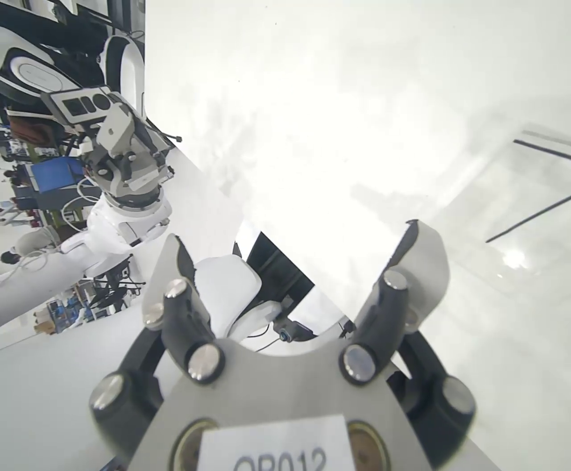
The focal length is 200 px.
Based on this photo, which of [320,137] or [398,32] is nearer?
[398,32]

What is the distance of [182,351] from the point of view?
0.063 meters

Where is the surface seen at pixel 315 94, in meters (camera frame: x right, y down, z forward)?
(0.018, -0.160, 0.250)

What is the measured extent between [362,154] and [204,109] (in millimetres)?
329

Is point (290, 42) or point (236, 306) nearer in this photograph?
point (290, 42)

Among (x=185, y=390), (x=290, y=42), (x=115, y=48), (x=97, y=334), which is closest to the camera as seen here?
(x=185, y=390)

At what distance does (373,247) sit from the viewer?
0.250m

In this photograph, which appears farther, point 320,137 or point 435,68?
point 320,137

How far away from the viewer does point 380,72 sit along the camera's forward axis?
203 mm

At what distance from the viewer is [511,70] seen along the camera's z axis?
15.3 cm

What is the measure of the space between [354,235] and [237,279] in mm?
344

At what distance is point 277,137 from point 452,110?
0.214 m

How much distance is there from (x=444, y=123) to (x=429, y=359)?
199mm

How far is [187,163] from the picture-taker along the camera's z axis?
1.565 m

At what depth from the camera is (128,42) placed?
3.399 ft

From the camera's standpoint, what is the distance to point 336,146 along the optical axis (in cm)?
25.3

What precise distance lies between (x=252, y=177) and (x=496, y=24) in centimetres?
32.5

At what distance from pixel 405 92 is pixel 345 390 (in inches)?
9.49

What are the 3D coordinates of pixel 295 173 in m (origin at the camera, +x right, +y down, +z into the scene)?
(-0.008, -0.071, 0.301)

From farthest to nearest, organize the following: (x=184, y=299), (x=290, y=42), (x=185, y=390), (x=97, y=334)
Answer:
(x=97, y=334) → (x=290, y=42) → (x=184, y=299) → (x=185, y=390)

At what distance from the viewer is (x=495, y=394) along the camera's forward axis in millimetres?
204

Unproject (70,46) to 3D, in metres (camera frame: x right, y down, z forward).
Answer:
(-1.535, -1.159, 1.299)

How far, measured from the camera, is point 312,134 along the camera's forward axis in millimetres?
267
